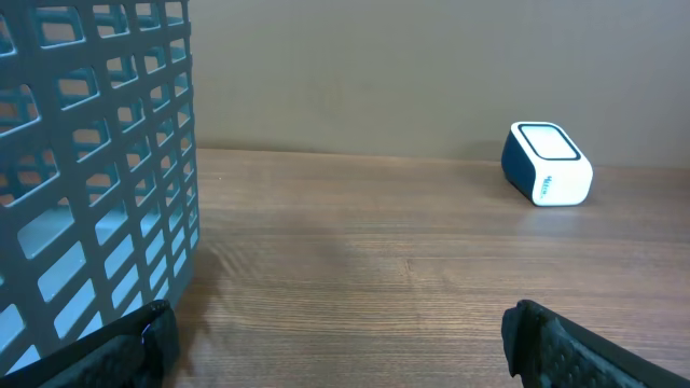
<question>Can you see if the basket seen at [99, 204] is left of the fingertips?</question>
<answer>Yes.</answer>
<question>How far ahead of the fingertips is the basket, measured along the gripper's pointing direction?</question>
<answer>That'd be 3.0 in.</answer>
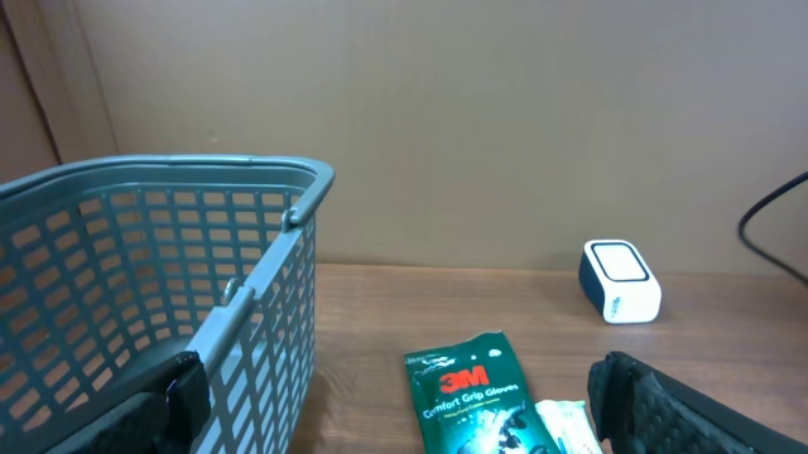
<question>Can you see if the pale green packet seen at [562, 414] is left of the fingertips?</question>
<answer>No.</answer>
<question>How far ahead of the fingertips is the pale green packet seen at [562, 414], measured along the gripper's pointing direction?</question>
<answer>That'd be 9.5 in.</answer>
